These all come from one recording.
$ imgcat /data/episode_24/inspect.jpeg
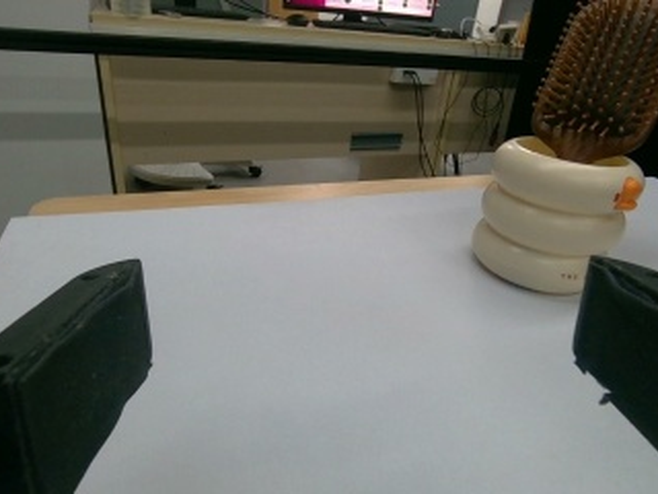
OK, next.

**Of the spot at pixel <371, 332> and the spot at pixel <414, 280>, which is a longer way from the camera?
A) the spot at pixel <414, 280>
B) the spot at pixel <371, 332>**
A

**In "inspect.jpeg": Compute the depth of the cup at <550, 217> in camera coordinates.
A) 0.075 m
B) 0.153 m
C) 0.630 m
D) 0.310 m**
D

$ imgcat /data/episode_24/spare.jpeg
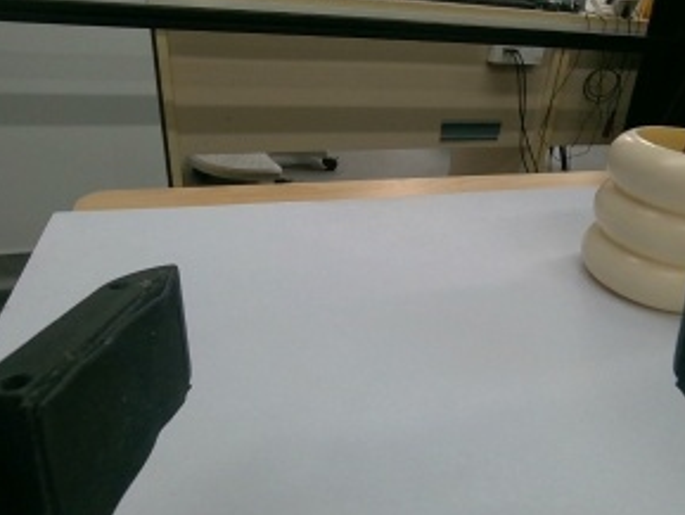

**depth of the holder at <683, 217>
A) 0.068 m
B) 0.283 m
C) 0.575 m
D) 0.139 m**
B

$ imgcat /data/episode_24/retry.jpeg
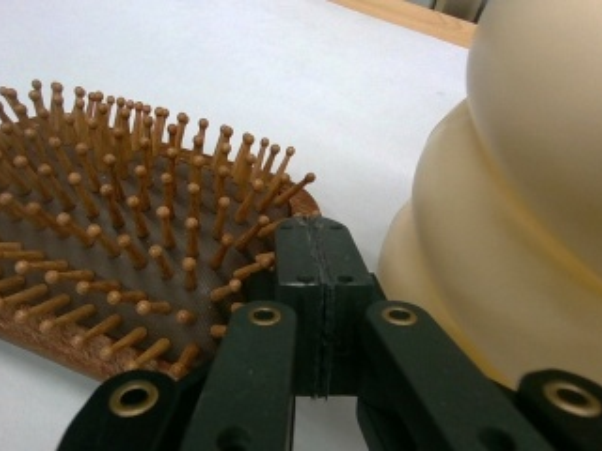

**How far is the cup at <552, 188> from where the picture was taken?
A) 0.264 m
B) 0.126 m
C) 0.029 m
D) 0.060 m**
D

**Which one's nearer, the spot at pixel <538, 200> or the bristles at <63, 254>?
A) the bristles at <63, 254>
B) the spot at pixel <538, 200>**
B

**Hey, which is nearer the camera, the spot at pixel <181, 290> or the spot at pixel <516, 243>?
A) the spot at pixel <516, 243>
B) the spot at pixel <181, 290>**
A

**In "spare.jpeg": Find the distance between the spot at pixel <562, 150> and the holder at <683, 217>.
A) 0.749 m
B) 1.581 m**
B

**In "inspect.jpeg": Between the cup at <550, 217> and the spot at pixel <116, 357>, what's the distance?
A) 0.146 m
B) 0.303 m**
B

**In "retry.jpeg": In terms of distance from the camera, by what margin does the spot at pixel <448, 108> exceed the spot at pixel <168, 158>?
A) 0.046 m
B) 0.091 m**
B

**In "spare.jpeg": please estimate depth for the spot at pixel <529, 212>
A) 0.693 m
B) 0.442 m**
B

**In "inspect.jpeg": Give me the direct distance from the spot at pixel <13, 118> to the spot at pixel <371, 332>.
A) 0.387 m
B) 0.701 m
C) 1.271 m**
C

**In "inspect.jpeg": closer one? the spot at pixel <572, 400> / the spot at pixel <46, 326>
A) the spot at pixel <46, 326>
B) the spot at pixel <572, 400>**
A

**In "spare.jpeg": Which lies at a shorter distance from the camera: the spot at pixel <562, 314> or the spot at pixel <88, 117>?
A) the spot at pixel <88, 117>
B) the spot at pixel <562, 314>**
B

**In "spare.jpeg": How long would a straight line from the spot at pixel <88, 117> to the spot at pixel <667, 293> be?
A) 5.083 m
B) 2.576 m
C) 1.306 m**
C

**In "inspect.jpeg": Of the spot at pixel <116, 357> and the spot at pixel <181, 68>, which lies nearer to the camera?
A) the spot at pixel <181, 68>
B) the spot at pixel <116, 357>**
B

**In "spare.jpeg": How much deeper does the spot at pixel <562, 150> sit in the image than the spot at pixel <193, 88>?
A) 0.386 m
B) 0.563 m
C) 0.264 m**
A

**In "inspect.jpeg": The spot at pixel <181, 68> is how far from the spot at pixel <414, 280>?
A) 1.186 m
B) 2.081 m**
A

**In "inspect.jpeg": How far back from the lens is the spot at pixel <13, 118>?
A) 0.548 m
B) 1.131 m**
B

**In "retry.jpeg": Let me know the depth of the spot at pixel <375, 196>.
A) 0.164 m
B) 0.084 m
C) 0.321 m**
A

